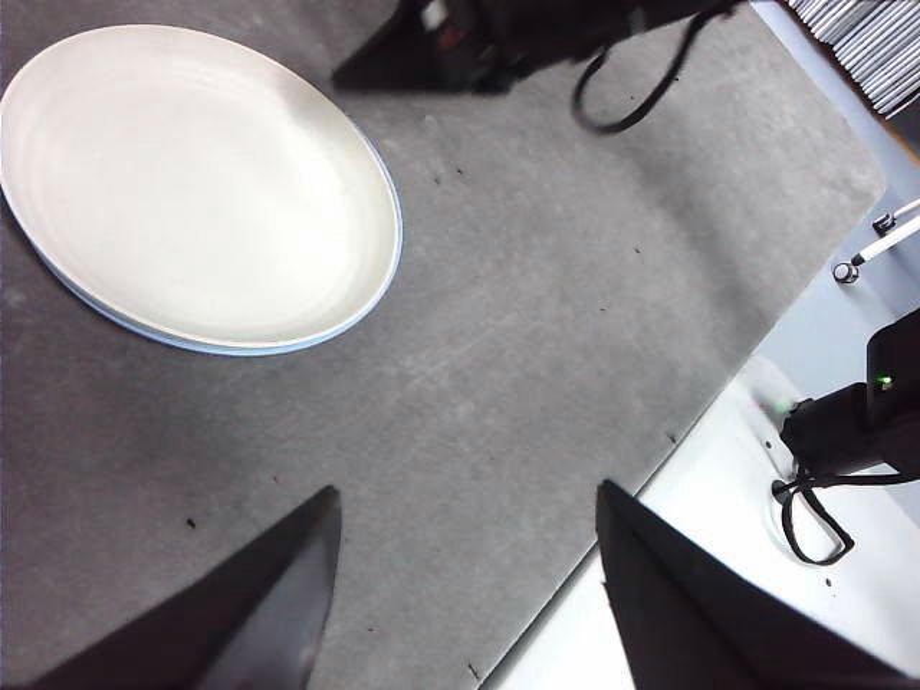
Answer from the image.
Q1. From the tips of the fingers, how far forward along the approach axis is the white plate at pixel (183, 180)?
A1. roughly 27.4 centimetres

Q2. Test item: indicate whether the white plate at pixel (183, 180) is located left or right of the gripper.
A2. left

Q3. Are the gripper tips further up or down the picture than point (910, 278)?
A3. down

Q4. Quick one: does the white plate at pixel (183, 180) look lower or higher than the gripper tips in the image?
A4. higher

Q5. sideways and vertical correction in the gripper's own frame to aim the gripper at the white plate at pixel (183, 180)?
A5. 16.3 centimetres left, 2.9 centimetres up

